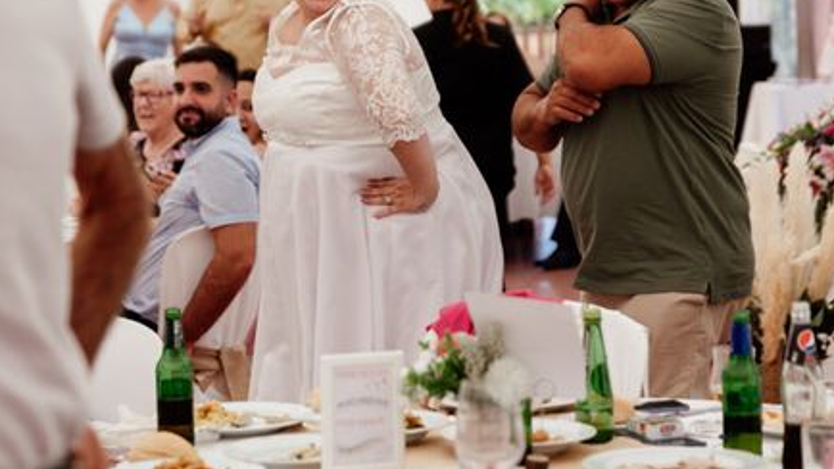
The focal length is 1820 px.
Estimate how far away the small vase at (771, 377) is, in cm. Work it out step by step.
Endpoints: (773, 360), (771, 403)
Actual size ~ 12.6 cm
Apparent size = sqrt((773 - 771)**2 + (403 - 360)**2) = 43 px
Distance = focal length * actual size / apparent size = 1820 * 12.6 / 43 = 533.3 cm
